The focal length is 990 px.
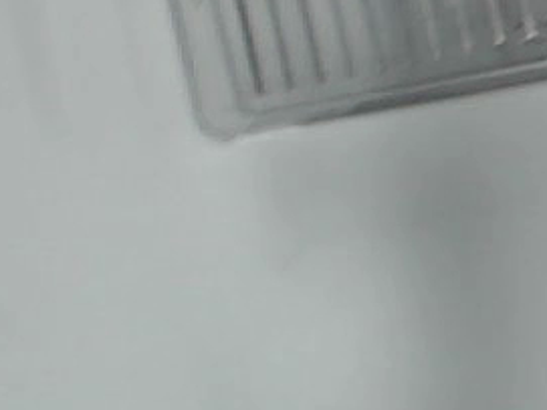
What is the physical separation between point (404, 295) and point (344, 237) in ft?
0.099

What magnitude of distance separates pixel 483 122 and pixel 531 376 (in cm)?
9.3

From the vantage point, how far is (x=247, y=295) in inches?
14.21

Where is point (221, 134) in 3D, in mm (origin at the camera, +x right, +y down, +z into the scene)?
(-19, -25, 357)

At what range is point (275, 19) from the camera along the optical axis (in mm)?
351

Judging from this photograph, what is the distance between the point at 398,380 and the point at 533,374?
48 millimetres

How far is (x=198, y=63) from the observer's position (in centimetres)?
35.6

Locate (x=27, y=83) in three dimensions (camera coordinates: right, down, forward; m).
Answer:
(-0.087, -0.043, 0.363)

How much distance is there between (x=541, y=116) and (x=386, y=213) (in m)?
0.065

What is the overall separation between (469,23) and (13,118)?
0.165 meters

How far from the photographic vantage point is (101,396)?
37.0 cm

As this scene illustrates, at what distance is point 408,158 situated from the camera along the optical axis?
13.78 inches

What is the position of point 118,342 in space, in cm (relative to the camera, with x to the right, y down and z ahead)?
(-5.6, 5.0, 36.8)

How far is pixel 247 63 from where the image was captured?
0.354 metres

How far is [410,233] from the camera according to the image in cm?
35.2

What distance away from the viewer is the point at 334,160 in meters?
0.353

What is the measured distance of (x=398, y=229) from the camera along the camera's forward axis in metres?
0.353

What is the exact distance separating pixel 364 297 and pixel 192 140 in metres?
0.083
